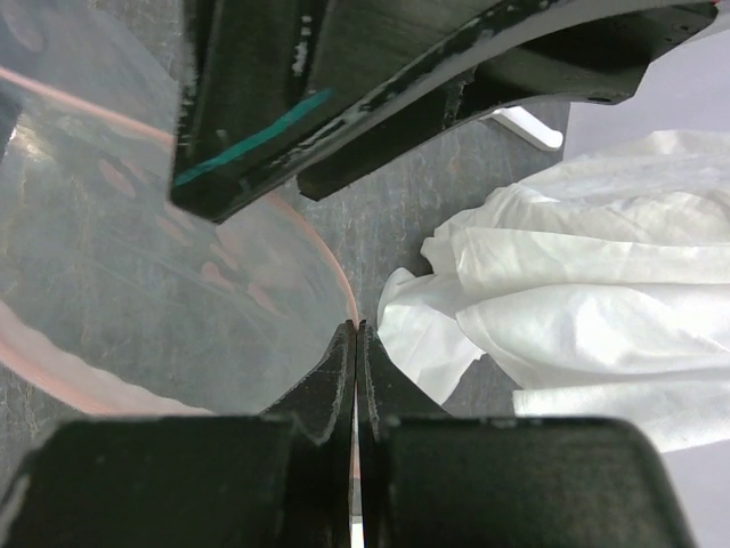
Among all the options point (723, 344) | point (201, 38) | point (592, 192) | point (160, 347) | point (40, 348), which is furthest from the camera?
point (592, 192)

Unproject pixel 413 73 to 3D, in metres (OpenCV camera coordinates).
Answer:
(0.009, -0.035, 0.078)

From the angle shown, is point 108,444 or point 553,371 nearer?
point 108,444

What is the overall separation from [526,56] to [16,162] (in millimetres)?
346

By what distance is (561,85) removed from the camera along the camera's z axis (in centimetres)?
14.4

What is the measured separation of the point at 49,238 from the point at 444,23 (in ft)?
1.167

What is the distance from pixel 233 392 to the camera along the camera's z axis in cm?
41.5

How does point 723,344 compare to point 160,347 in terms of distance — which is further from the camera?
point 160,347

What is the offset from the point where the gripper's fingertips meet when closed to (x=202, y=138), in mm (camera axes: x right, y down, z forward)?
(-31, -49, -57)

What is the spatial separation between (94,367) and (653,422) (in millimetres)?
380

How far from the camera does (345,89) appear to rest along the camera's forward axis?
8.0cm

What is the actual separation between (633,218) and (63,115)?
417 mm

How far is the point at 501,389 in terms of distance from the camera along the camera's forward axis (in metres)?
0.665

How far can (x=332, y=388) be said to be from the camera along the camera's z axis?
3.65 inches

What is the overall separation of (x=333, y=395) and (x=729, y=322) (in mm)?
258

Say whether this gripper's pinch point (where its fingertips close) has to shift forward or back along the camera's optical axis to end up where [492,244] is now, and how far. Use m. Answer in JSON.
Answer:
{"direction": "forward", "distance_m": 0.165}

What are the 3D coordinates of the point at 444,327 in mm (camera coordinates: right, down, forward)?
(95, 61, 521)

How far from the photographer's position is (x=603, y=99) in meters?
0.149

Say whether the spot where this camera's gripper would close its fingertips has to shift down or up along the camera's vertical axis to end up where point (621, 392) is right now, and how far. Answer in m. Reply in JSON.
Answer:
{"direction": "down", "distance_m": 0.046}

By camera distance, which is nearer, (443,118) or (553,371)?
(443,118)

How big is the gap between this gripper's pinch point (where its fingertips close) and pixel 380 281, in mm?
373

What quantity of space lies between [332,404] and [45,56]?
15.08 inches

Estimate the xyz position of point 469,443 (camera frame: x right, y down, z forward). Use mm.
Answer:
(8, 13, 33)

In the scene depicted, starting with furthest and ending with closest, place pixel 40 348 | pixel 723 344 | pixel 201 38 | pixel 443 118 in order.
1. pixel 40 348
2. pixel 723 344
3. pixel 443 118
4. pixel 201 38

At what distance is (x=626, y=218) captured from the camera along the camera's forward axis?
29.5cm

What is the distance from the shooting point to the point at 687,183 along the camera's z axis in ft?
1.345

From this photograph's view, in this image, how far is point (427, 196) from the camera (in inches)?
22.44
